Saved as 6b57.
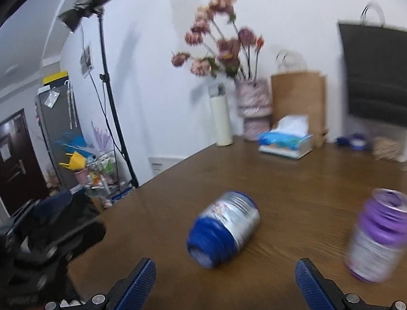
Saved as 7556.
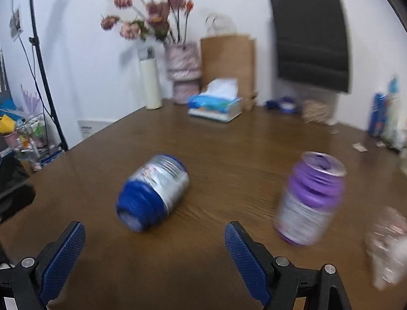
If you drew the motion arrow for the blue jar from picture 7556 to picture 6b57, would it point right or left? right
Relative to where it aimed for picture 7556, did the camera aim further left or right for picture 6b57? left
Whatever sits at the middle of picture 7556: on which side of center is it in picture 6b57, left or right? right
